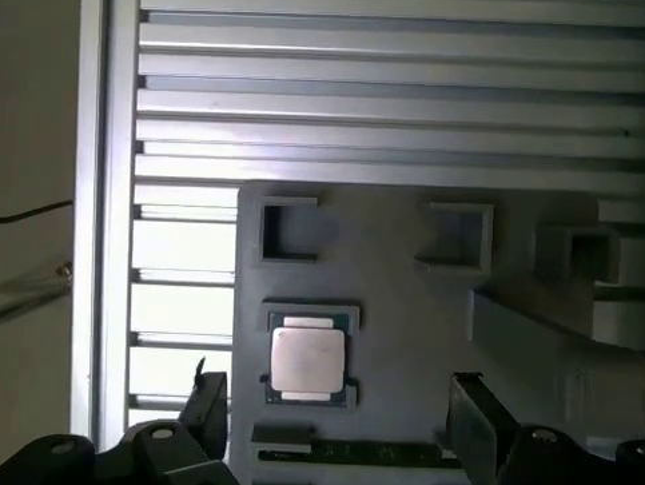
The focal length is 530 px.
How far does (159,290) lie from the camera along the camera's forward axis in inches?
12.79

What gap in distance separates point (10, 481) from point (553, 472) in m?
0.092

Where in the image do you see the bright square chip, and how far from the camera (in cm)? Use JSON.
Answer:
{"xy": [309, 360], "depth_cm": 30.8}

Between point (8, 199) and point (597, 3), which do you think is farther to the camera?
point (8, 199)

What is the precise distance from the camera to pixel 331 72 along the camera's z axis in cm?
31.8

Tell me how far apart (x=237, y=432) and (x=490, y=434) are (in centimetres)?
23.5

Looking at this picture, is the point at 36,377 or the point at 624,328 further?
the point at 36,377

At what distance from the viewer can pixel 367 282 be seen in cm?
32.1

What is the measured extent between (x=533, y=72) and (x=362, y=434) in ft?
0.799

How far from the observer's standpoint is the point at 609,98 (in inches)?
12.72

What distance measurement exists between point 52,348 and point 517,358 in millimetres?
1168

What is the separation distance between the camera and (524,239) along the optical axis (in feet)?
1.059

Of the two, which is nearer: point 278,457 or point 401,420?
point 278,457

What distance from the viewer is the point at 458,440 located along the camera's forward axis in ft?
0.461

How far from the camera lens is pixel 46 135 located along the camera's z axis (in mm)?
1133

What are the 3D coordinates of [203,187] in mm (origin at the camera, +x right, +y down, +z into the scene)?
(-73, -34, 320)

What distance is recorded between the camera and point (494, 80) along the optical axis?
0.321 meters

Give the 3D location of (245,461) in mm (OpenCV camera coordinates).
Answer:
(-48, 134, 325)
